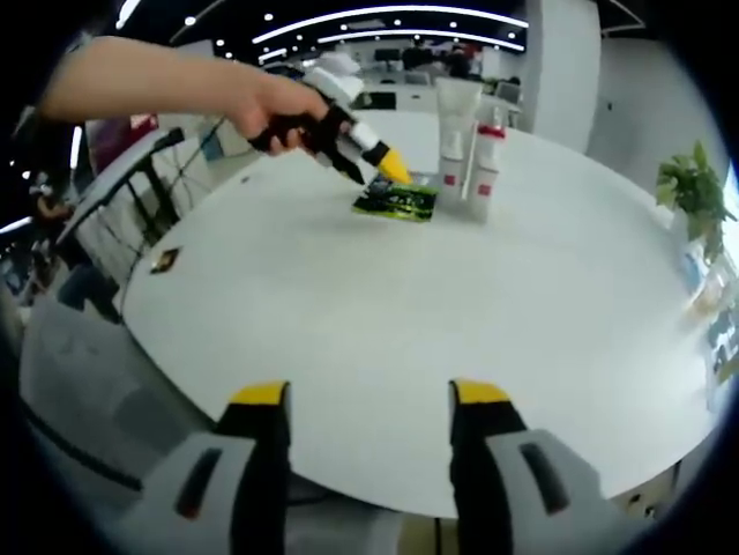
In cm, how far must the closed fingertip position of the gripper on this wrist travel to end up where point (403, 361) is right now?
6.5

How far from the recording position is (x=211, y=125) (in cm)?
268.0

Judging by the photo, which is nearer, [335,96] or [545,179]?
[335,96]

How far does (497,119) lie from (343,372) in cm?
33.3

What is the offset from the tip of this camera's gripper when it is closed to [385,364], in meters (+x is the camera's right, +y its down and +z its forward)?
(0.001, 0.017, 0.061)

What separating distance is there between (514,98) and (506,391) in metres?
3.441

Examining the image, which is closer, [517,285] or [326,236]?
[517,285]

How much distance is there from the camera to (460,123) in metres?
0.243

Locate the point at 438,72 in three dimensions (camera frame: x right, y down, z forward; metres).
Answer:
(0.911, -2.722, 2.290)

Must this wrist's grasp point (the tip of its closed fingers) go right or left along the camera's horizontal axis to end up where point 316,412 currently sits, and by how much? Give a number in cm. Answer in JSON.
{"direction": "left", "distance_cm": 5.2}

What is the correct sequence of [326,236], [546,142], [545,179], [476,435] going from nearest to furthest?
[476,435] → [326,236] → [545,179] → [546,142]

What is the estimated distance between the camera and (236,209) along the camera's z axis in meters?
0.384

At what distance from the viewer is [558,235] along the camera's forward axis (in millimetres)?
296

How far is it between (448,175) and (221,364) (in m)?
0.343

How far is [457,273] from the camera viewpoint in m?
0.252

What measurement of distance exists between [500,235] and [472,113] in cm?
16.7

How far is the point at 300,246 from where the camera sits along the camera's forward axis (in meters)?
0.296

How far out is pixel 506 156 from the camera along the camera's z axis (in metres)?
0.534

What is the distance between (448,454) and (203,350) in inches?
9.53

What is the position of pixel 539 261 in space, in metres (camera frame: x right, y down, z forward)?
(0.220, -0.018, 0.258)

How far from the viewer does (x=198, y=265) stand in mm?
289

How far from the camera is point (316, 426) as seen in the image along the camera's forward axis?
154mm

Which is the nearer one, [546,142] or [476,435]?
[476,435]

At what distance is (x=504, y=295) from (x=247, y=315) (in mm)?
269

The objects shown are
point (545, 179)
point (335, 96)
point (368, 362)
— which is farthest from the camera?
point (545, 179)

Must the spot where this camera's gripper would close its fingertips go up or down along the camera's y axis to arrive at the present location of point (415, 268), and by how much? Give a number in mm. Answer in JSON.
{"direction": "up", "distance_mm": 63}

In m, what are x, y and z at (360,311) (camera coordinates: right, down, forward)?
(-0.009, 0.034, 0.226)
